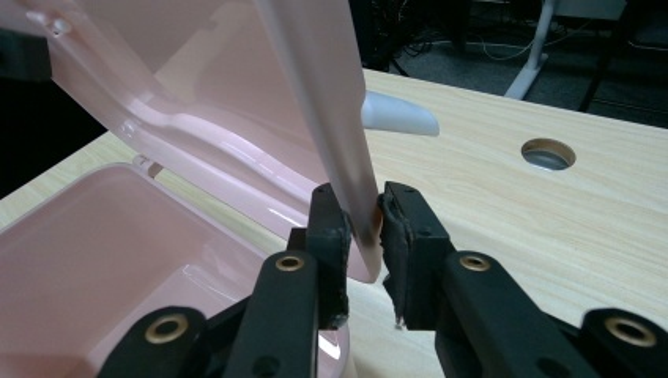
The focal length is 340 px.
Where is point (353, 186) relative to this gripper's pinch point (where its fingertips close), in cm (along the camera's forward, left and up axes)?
(-2.2, 0.4, 0.7)

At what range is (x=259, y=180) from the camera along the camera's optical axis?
178mm

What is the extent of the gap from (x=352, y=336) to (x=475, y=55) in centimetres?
176.6

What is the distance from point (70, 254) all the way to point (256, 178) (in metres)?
0.160

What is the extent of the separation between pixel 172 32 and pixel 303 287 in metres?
0.149

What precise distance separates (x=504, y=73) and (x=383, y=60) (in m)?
0.554

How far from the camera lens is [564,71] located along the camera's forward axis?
4.871 ft

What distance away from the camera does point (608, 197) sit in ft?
1.004

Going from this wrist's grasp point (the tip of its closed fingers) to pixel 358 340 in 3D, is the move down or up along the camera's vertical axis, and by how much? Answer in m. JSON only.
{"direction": "down", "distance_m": 0.107}

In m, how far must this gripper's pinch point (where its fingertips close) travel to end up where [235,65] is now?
0.082

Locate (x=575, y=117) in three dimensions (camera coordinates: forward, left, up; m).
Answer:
(0.383, -0.273, 0.080)

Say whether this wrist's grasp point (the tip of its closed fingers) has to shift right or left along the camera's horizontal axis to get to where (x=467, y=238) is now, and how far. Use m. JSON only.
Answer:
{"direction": "right", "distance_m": 0.108}

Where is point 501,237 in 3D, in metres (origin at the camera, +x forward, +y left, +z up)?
(0.295, -0.146, -0.042)

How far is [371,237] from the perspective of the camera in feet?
0.376

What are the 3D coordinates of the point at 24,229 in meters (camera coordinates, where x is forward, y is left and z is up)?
(0.209, 0.190, -0.025)

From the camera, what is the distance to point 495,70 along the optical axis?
1.581m

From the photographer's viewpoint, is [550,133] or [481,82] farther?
[481,82]

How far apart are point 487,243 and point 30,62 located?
329mm

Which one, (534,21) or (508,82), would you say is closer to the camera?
(508,82)

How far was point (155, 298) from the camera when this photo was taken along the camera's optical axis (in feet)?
0.986

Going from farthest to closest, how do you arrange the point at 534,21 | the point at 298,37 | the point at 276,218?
1. the point at 534,21
2. the point at 276,218
3. the point at 298,37

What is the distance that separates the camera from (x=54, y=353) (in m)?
0.246

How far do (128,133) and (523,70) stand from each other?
167.9 centimetres

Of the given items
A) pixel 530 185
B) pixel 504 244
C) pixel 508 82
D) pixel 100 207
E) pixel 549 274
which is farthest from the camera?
pixel 508 82

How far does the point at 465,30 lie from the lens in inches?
65.50

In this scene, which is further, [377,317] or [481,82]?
[481,82]

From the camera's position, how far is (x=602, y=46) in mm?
1560
